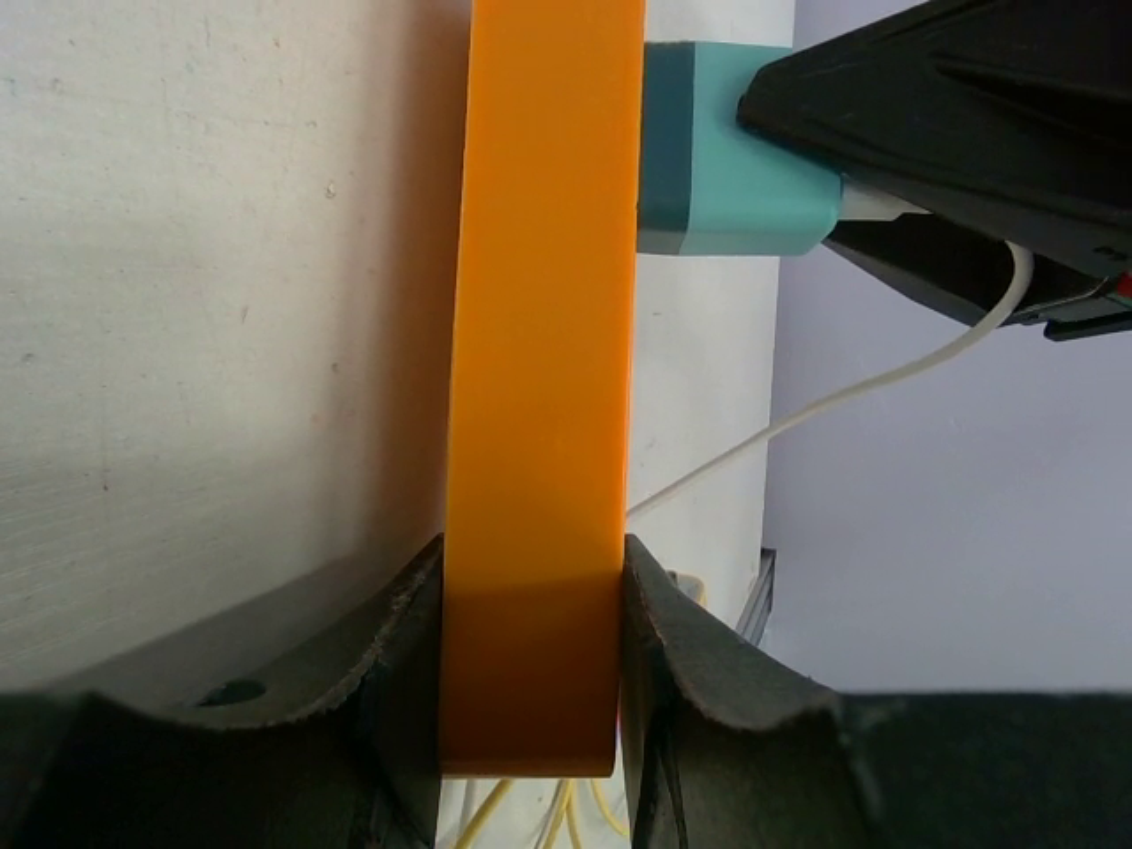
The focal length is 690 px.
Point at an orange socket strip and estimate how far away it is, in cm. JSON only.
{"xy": [549, 221], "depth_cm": 12.1}
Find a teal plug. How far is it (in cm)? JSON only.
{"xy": [726, 193], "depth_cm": 14.4}
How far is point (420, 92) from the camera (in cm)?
13.9
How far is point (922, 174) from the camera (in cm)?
13.0
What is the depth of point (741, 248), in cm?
15.7
